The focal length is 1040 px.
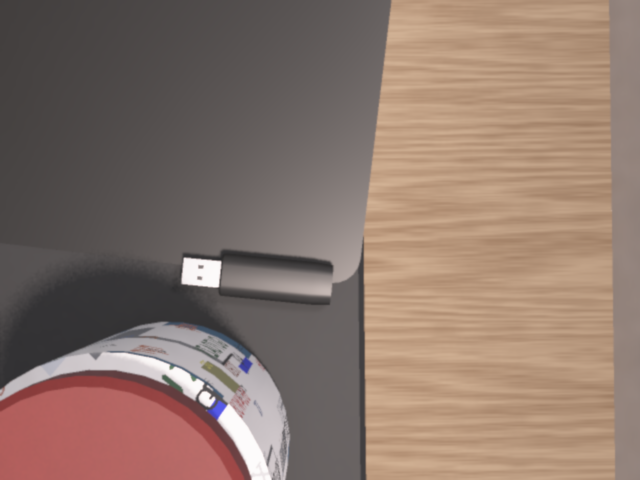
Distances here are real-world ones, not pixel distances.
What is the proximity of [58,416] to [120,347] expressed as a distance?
0.114ft

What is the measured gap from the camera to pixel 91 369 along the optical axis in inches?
8.94

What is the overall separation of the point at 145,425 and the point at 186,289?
0.412 feet

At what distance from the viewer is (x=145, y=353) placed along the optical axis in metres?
0.236

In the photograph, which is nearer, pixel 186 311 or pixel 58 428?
pixel 58 428

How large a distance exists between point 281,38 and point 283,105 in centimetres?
2.2

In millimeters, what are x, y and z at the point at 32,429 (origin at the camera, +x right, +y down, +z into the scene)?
(-58, 38, 210)

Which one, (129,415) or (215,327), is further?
(215,327)

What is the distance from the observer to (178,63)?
33.4 centimetres

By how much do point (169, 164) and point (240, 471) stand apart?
14.5 cm

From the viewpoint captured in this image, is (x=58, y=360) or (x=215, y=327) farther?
(x=215, y=327)

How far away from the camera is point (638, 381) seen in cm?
109.8

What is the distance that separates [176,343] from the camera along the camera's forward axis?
0.878 ft

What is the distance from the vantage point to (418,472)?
118.9 centimetres

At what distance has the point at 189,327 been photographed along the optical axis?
0.316m

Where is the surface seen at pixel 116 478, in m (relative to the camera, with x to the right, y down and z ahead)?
(-0.041, 0.048, 0.210)

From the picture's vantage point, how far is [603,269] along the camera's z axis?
119.1 centimetres

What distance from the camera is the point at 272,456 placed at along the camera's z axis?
0.248 metres

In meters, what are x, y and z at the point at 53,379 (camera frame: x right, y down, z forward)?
(-0.054, 0.029, 0.213)

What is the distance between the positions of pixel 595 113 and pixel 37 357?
0.968 meters

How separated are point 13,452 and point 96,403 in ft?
0.064
